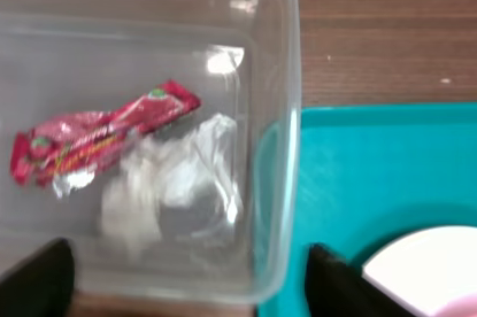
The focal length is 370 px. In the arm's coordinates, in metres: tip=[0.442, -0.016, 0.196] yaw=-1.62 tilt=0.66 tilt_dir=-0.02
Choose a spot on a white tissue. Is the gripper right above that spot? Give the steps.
White tissue: pixel (170, 169)
Spot straight below the gripper: (193, 222)
Gap right in the image ~ -0.017 m
Gap up in the image ~ 0.036 m
Image right, in the arm's axes = (cos(yaw), sin(yaw)) = (cos(-1.62), sin(-1.62)) = (-0.049, -0.999)
Image up, in the arm's axes = (-sin(yaw), cos(yaw)) = (0.999, -0.049)
Move = gap right * image right + gap up * image up = -0.017 * (-0.049, -0.999) + 0.036 * (0.999, -0.049) = (0.037, 0.015) m
Goal = tip + move = (0.442, -0.016) + (0.037, 0.015) = (0.479, -0.001) m
Distance to move = sqrt(0.037**2 + 0.015**2) = 0.040 m
Lined up (within 0.02 m)? 0.040 >= 0.02, so no
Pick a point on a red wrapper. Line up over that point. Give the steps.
Red wrapper: pixel (78, 141)
Spot straight below the gripper: (193, 222)
Gap right in the image ~ -0.083 m
Gap up in the image ~ 0.055 m
Image right, in the arm's axes = (cos(yaw), sin(yaw)) = (cos(-1.62), sin(-1.62)) = (-0.049, -0.999)
Image up, in the arm's axes = (-sin(yaw), cos(yaw)) = (0.999, -0.049)
Move = gap right * image right + gap up * image up = -0.083 * (-0.049, -0.999) + 0.055 * (0.999, -0.049) = (0.059, 0.080) m
Goal = tip + move = (0.442, -0.016) + (0.059, 0.080) = (0.501, 0.064) m
Distance to move = sqrt(0.059**2 + 0.080**2) = 0.099 m
Already lined up (within 0.02 m)? 0.099 >= 0.02, so no
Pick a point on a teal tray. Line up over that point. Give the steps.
Teal tray: pixel (413, 167)
Spot straight below the gripper: (193, 222)
Gap right in the image ~ 0.171 m
Gap up in the image ~ 0.042 m
Image right, in the arm's axes = (cos(yaw), sin(yaw)) = (cos(-1.62), sin(-1.62)) = (-0.049, -0.999)
Image up, in the arm's axes = (-sin(yaw), cos(yaw)) = (0.999, -0.049)
Move = gap right * image right + gap up * image up = 0.171 * (-0.049, -0.999) + 0.042 * (0.999, -0.049) = (0.034, -0.173) m
Goal = tip + move = (0.442, -0.016) + (0.034, -0.173) = (0.476, -0.189) m
Distance to move = sqrt(0.034**2 + (-0.173)**2) = 0.176 m
Already lined up (within 0.02 m)? 0.176 >= 0.02, so no
